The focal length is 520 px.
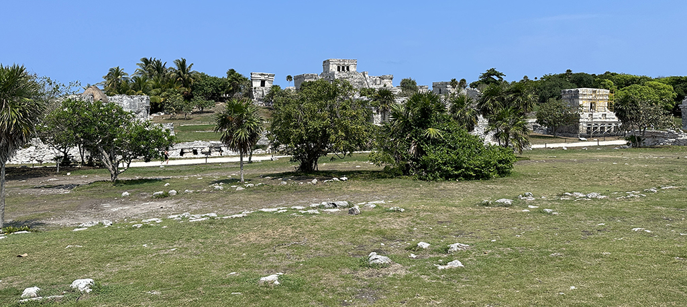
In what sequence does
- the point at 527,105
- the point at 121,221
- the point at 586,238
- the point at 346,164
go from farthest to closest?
the point at 527,105 > the point at 346,164 > the point at 121,221 > the point at 586,238

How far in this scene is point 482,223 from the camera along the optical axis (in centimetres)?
1202

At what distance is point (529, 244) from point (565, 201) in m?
6.03

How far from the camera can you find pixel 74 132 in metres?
25.1

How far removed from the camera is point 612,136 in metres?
66.2

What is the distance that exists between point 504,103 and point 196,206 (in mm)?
36296

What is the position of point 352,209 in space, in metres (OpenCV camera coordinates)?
(0.24, 1.49, 13.88)

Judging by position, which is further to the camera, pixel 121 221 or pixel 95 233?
pixel 121 221

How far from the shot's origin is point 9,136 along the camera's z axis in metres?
13.4

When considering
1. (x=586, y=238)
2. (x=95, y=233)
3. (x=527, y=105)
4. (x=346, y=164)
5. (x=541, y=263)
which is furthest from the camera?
(x=527, y=105)

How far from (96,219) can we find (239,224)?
5.42m

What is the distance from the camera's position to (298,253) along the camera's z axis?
963 cm

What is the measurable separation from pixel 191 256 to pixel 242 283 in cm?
231

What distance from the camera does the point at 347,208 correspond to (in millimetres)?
15047

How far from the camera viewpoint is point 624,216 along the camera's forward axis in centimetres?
1195

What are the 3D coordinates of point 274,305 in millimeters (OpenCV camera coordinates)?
(-910, 1995, 6785)

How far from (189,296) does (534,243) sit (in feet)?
20.3

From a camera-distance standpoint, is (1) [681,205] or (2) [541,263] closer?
(2) [541,263]

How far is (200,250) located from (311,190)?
10519 millimetres

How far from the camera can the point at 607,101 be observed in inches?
2904

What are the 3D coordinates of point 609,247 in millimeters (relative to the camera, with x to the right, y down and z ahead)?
(4630, 1635, 9016)

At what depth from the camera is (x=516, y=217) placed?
12.5 metres
